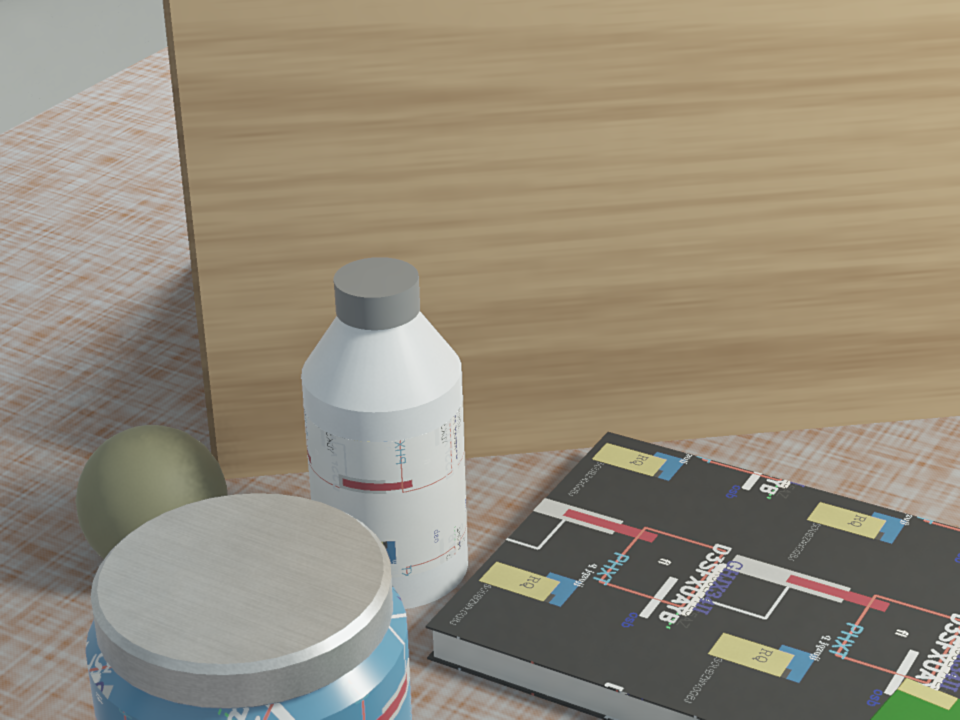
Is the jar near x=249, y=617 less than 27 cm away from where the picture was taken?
No
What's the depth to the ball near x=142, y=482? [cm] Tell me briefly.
The ball near x=142, y=482 sits about 75.7 cm away.
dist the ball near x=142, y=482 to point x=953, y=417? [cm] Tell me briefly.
Straight line: 34.3 cm.
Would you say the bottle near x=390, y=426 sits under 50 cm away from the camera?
No
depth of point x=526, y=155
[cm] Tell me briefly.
79.0 cm from the camera.
